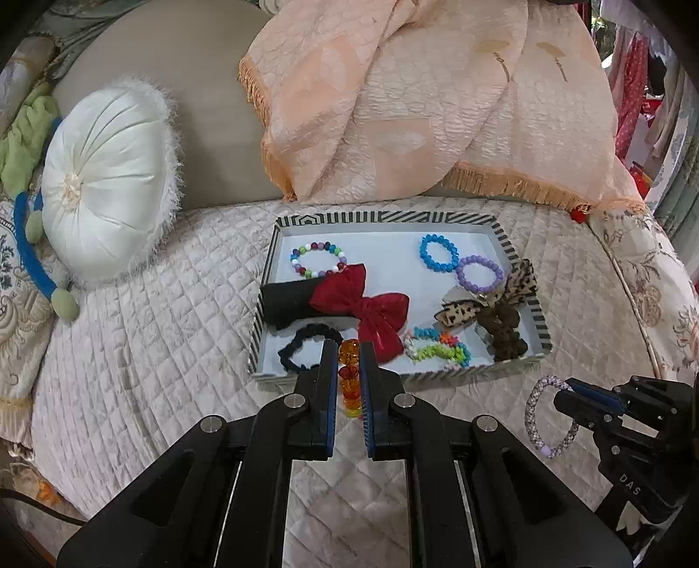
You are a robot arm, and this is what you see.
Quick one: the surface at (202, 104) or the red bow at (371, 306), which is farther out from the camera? surface at (202, 104)
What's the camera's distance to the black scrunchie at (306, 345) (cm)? 29.0
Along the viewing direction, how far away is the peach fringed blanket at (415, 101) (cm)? 32.9
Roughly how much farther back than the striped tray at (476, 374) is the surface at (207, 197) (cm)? 22.7
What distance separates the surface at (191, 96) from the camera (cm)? 32.8
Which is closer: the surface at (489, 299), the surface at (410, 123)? surface at (489, 299)
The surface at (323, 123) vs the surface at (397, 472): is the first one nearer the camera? no
